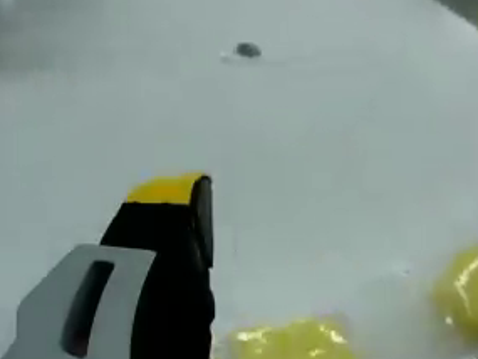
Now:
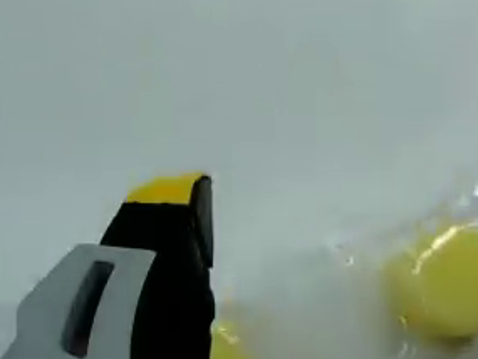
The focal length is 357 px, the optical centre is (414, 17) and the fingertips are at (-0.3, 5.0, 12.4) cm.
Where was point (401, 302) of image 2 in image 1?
[448, 307]
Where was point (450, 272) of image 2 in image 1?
out of view
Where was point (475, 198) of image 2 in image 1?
out of view
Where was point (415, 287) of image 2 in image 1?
[459, 294]
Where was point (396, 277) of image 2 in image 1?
[444, 288]
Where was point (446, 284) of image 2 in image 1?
out of view
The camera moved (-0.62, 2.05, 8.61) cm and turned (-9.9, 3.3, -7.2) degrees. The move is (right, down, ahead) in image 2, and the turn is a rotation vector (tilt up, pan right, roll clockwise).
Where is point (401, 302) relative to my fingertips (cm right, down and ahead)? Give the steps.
In image 1: (448, 307)
Lens distortion: too large to triangulate
Depth: about 14.7 cm
Right of the camera: about -0.7 cm
Down from the camera: about 15.5 cm
From the fingertips = (right, down, depth) - fingertips = (-0.7, 15.5, 14.7) - (-0.3, 5.0, 12.4) = (-0.4, 10.5, 2.3) cm
If I closed now, would that point be between the fingertips? no
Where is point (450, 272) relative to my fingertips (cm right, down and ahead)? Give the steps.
In image 1: out of view, so can't triangulate
Depth: about 16.1 cm
Right of the camera: about 2.0 cm
Down from the camera: about 14.3 cm
From the fingertips = (right, down, depth) - fingertips = (2.0, 14.3, 16.1) - (-0.3, 5.0, 12.4) = (2.3, 9.3, 3.7) cm
If I closed now, would that point be between the fingertips? no
